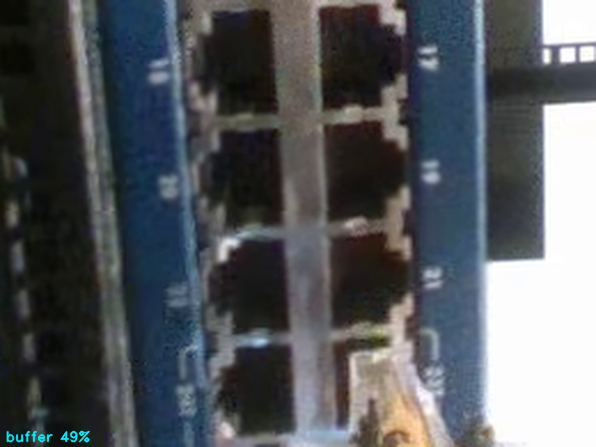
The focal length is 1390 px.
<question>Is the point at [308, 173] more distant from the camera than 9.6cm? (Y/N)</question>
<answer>Y</answer>
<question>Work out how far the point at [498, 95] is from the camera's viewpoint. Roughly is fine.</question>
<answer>About 87cm.</answer>
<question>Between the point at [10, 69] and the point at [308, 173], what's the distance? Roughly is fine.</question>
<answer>~4cm</answer>
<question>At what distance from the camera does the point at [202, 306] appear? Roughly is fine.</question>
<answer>About 17cm.</answer>
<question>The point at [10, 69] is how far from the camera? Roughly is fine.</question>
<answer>About 15cm from the camera.</answer>
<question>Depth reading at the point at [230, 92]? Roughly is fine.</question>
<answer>Approximately 16cm.</answer>
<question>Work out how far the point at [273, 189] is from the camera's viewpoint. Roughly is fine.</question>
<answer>Looks like 17cm.</answer>
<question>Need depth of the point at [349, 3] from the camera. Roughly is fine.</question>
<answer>16cm or so.</answer>
